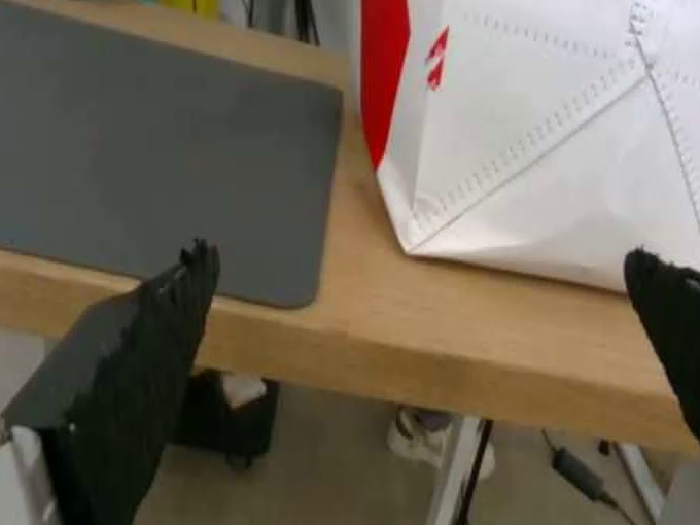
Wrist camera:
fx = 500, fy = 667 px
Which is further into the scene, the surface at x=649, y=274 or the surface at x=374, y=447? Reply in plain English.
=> The farther one is the surface at x=374, y=447.
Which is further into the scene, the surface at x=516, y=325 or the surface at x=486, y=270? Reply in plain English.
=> The farther one is the surface at x=486, y=270.
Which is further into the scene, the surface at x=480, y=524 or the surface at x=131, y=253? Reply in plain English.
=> The farther one is the surface at x=480, y=524.
